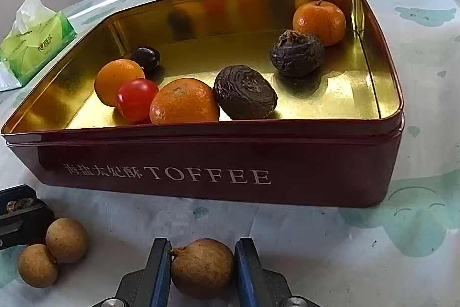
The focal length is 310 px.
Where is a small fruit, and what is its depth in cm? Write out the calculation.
Location: (119, 71)
Opposite edges: (98, 97), (134, 61)
Size in pixels = √((134 − 98)² + (97 − 61)²) = 51 px
Real size ≈ 3.9 cm
Depth = focal length × real size ÷ size in pixels = 310 × 3.9 ÷ 51 = 23.7 cm
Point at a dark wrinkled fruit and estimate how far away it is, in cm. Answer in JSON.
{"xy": [243, 93], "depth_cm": 16.1}
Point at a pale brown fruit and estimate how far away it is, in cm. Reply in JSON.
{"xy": [67, 236], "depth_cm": 14.4}
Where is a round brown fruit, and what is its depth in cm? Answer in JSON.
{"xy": [202, 268], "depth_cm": 10.9}
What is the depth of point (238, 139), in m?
0.113
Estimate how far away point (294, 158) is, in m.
0.113
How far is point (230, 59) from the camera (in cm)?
23.5
